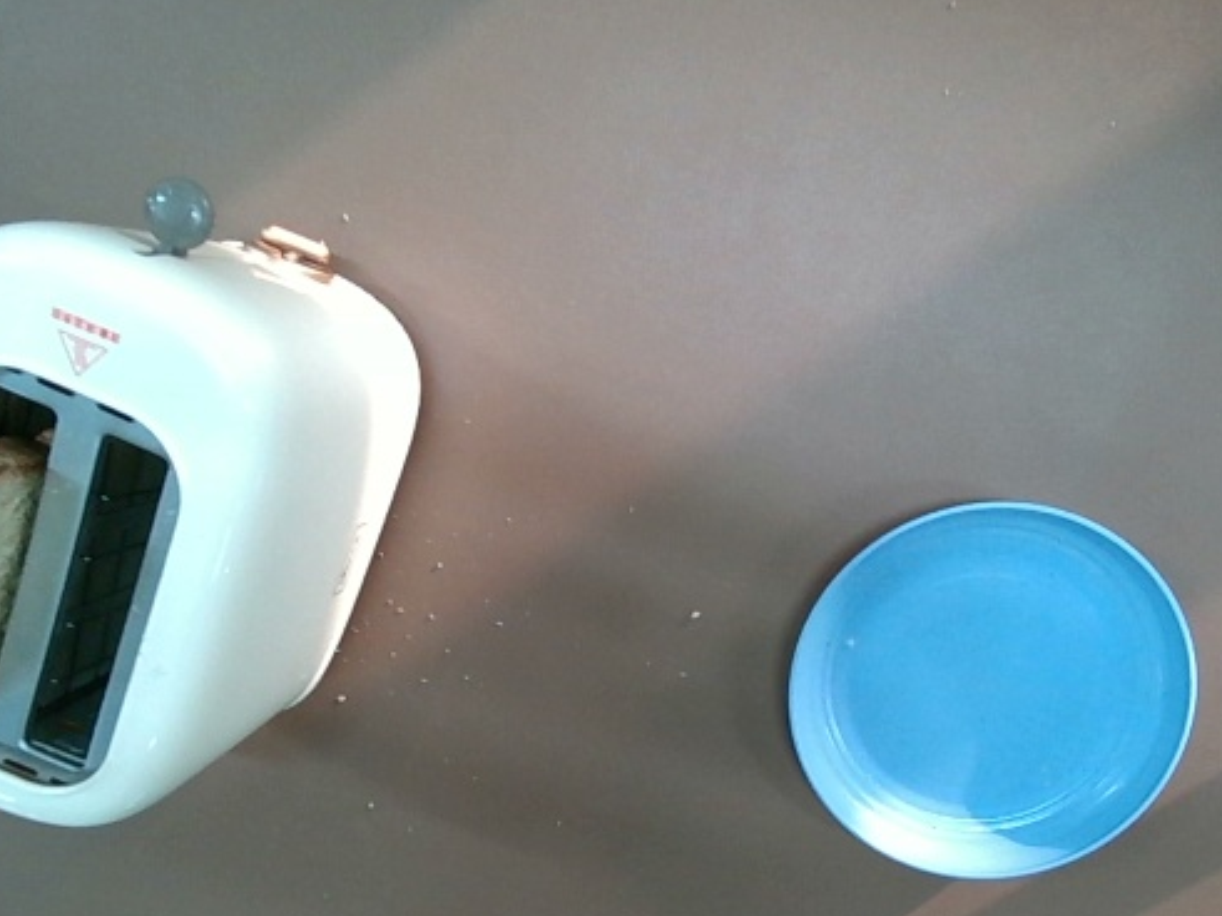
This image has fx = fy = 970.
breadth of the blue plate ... 200 millimeters
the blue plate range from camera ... 498 millimeters
